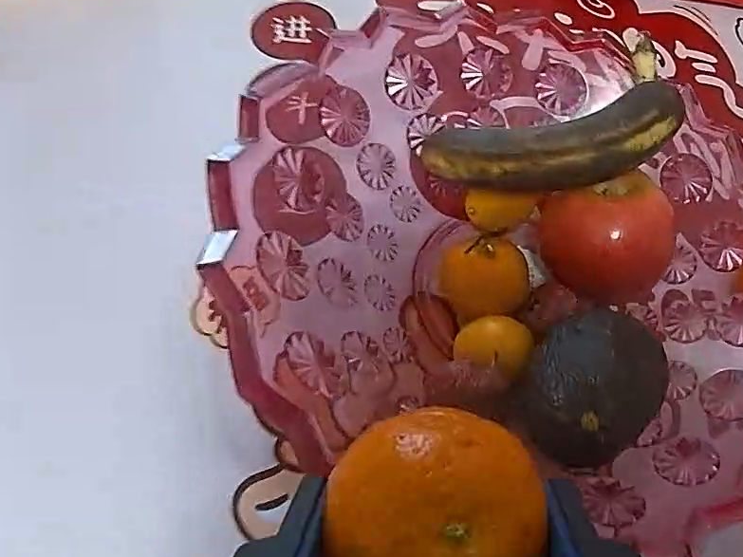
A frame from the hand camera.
Operator: If the camera pans left, does the avocado leave the frame earlier or later than whatever is at the centre right now?
Robot: earlier
Operator: If the aim is to nudge the mandarin near (434,531) so it ends up further from the apple, should the gripper contact the mandarin near (434,531) on its left or right side from the camera's perspective?
Robot: right
Operator: If the apple were spun around to face directly toward the mandarin near (434,531), which side of the picture would it be facing, right or left?
Robot: left
Operator: To get the apple sharp after focusing on the mandarin near (434,531), would the focus have to move farther out?
Robot: yes
Operator: For a time-of-flight sensor at the lens, would the mandarin near (434,531) or the apple return its echo earlier? Answer the mandarin near (434,531) or the apple.
Robot: the mandarin
Operator: Starting a slow upward pan at the bottom of the picture, which would a viewer see before the other: the avocado or the apple?
Robot: the avocado
